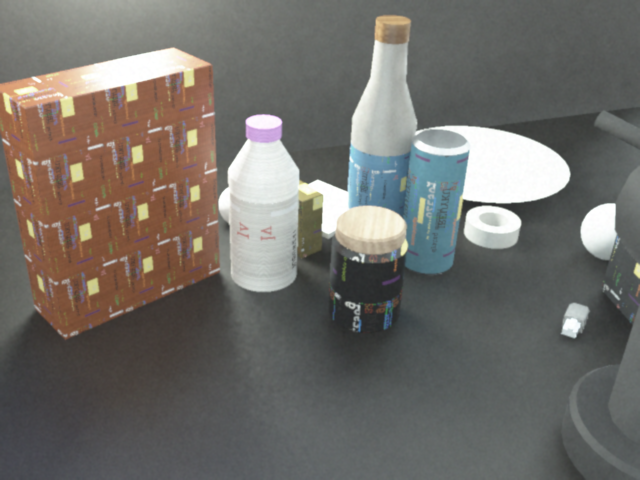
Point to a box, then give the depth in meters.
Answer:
(113, 183), 0.597 meters

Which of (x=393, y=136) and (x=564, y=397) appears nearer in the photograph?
(x=564, y=397)

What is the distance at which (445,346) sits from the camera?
2.097 feet

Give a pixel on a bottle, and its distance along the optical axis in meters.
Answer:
(263, 209), 0.652 meters

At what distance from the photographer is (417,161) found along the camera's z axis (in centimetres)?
67.7

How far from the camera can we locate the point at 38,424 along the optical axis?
21.45 inches

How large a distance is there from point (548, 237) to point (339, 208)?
226 millimetres

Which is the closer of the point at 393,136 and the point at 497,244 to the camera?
the point at 393,136

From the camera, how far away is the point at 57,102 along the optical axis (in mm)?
536

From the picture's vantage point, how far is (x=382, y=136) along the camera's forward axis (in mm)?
679

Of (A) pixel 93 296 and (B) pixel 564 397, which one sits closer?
(B) pixel 564 397

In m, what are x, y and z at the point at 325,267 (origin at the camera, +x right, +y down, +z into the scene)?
(0.005, 0.027, 0.737)

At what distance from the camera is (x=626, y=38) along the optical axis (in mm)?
1112

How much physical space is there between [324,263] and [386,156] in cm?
12.6

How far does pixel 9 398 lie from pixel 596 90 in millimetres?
935

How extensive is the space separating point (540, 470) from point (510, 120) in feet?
2.24

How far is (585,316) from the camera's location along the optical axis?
66.0cm

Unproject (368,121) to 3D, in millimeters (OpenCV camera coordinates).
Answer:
(44, -107, 681)

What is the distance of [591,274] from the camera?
2.442 feet
